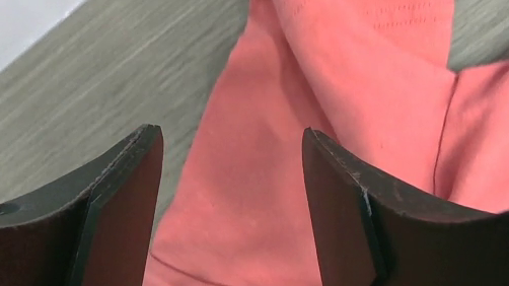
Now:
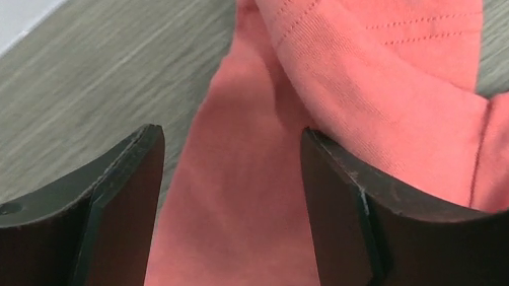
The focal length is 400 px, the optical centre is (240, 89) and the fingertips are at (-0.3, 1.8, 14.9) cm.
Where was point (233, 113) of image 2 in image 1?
[247, 82]
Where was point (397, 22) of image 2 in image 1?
[384, 9]
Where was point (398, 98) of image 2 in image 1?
[381, 71]
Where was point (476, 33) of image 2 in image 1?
[448, 19]
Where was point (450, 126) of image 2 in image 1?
[423, 93]
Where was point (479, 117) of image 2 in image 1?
[448, 87]
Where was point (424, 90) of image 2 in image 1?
[403, 65]
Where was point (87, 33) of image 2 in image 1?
[122, 16]
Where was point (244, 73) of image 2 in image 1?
[257, 49]
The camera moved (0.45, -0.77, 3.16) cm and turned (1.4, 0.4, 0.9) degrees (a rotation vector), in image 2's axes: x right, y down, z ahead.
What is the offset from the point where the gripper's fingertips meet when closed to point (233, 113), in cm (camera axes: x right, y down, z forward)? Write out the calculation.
Same point in image 1: (247, 82)
Lens distortion: small
Corrected for the turn = (247, 82) rotated by (-1.4, -0.4, -0.9) degrees = (244, 92)
Shift in y = 92 − 113 = -21 px
Pixels from centre = 92 − 89 = 3 px
Depth = (focal length × move down − pixels from centre × move ahead) / shift = (400 × (-0.77) − 3 × 3.16) / (-21) = (-308 − 9.48) / (-21) = -317.48 / (-21) = 15.1 cm
Right of the camera = (x − centre x) × depth / focal length = (233 − 240) × 15.1 / 400 = -0.3 cm
Down from the camera = (y − centre y) × depth / focal length = (113 − 89) × 15.1 / 400 = 0.9 cm
Offset = (right, down, depth) − fingertips = (-0.3, 0.9, 15.1) − (-0.3, 1.8, 14.9) = (0.0, -0.9, 0.2) cm
Between the fingers? maybe
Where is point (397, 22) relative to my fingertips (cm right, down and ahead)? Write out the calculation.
Same point in image 1: (384, 9)
Lens distortion: small
Corrected for the turn = (384, 9) rotated by (-1.4, -0.4, -0.9) degrees = (379, 17)
Shift in x = 379 − 397 = -18 px
Pixels from centre = 379 − 240 = 139 px
Depth = (focal length × move right − pixels from centre × move ahead) / shift = (400 × 0.45 − 139 × 3.16) / (-18) = (180 − 439.24) / (-18) = -259.24 / (-18) = 14.4 cm
Right of the camera = (x − centre x) × depth / focal length = (397 − 240) × 14.4 / 400 = 5.7 cm
Down from the camera = (y − centre y) × depth / focal length = (22 − 89) × 14.4 / 400 = -2.4 cm
Offset = (right, down, depth) − fingertips = (5.7, -2.4, 14.4) − (-0.3, 1.8, 14.9) = (6.0, -4.2, -0.5) cm
Between the fingers? no
